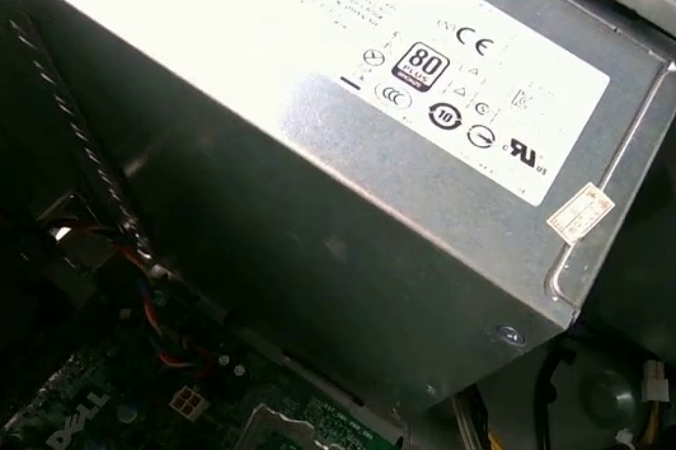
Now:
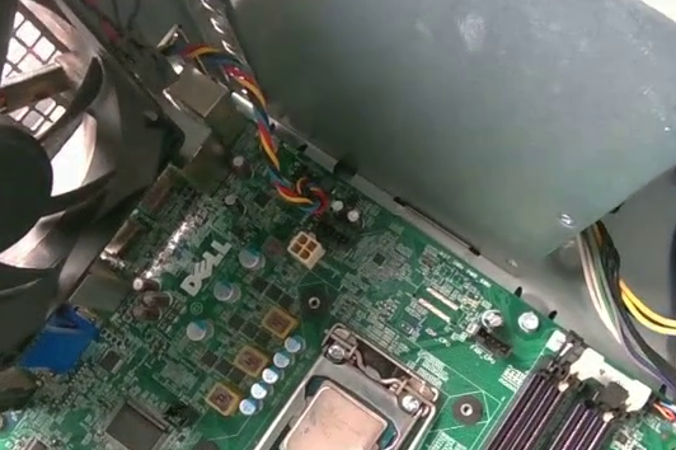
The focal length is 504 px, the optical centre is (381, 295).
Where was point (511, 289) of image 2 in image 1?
[392, 440]
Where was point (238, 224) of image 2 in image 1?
[119, 375]
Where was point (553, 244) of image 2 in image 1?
[426, 405]
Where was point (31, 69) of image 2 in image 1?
out of view
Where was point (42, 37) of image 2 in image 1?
out of view
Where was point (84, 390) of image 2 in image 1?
out of view
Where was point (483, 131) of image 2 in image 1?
[354, 315]
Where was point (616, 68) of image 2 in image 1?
[448, 295]
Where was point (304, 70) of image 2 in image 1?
[196, 241]
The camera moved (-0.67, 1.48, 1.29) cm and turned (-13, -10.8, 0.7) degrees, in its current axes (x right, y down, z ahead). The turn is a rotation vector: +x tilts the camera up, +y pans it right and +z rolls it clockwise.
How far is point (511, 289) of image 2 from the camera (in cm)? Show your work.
Same point in image 1: (392, 440)
Lens distortion: small
With the camera's turn undone = (392, 440) rotated by (13, 10.8, -0.7) degrees = (488, 323)
Shift in y = 323 - 289 = 34 px
Pixels from centre = 323 - 295 = 28 px
Depth = (focal length · move down - pixels from centre · move ahead) / shift = (504 · 1.48 - 28 · 1.29) / 34 = (745.92 - 36.12) / 34 = 709.8 / 34 = 20.9 cm
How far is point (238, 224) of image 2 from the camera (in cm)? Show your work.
Same point in image 1: (119, 375)
Lens distortion: small
With the camera's turn undone = (119, 375) rotated by (13, 10.8, -0.7) degrees = (233, 260)
Shift in y = 260 - 224 = 36 px
Pixels from centre = 260 - 295 = -35 px
Depth = (focal length · move down - pixels from centre · move ahead) / shift = (504 · 1.48 - (-35) · 1.29) / 36 = (745.92 - (-45.15)) / 36 = 791.07 / 36 = 22.0 cm
